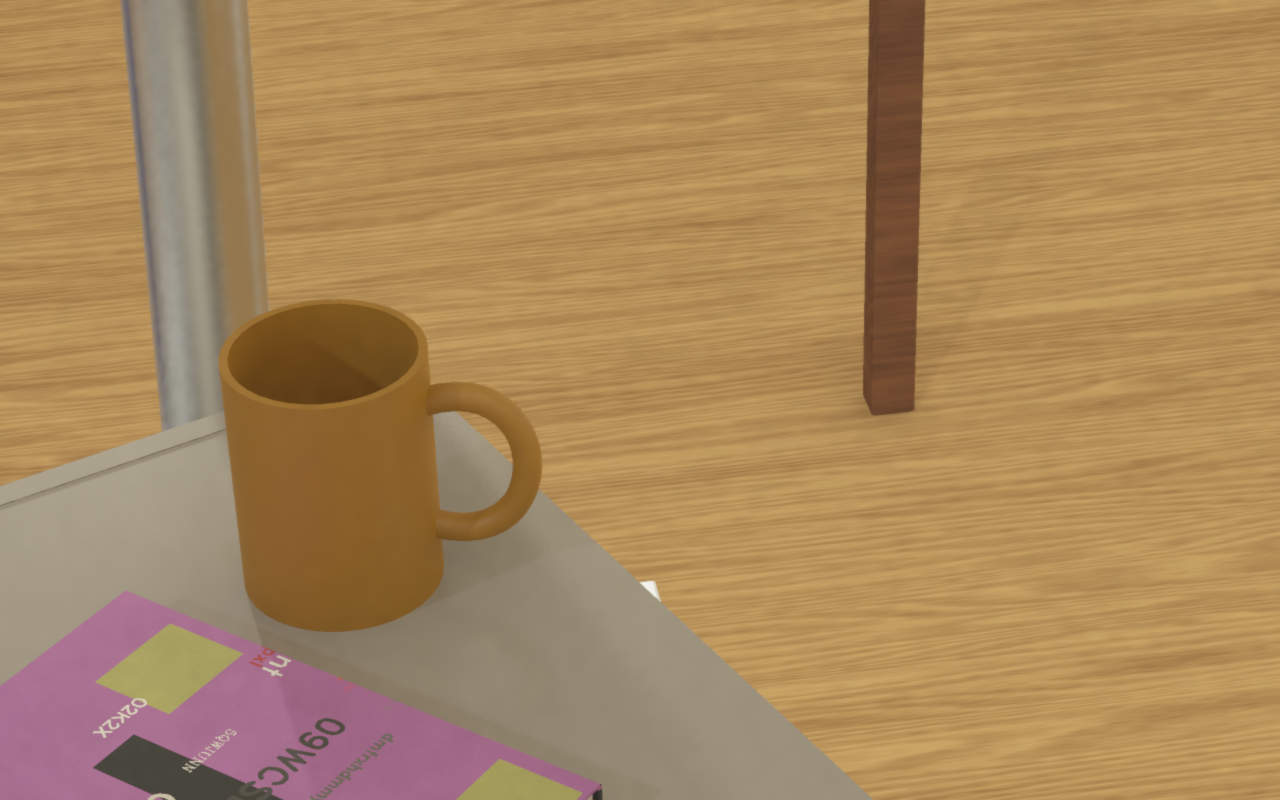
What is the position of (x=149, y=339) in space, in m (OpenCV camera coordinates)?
(-0.619, -0.076, 3.854)

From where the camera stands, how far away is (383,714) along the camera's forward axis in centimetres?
97.1

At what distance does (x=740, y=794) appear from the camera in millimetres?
953

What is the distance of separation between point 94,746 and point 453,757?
11.4 cm

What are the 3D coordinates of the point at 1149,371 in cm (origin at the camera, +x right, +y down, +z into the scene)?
(62.3, -3.5, 373.0)

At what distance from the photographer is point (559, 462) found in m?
3.595

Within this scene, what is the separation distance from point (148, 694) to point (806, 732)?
221.7cm

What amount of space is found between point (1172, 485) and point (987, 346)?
1.189 feet

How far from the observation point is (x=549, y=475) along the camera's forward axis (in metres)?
3.573

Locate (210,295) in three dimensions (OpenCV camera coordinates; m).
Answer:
(-0.182, -0.044, 1.292)

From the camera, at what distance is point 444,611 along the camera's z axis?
1.038 metres

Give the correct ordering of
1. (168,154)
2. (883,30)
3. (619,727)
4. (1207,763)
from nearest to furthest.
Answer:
1. (619,727)
2. (168,154)
3. (1207,763)
4. (883,30)

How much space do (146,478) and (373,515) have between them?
0.451 feet

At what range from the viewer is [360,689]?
3.221 feet

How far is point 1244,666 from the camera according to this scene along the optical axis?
323.5 cm

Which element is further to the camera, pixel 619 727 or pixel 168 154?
pixel 168 154

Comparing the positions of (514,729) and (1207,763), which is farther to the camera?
(1207,763)

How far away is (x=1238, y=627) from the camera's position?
3.292 m

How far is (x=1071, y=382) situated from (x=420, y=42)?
130.0 cm

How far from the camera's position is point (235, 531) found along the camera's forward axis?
3.545ft

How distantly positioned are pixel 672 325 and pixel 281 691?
2.878 meters

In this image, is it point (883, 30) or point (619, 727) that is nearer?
point (619, 727)

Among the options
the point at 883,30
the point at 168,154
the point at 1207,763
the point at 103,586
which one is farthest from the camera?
the point at 883,30
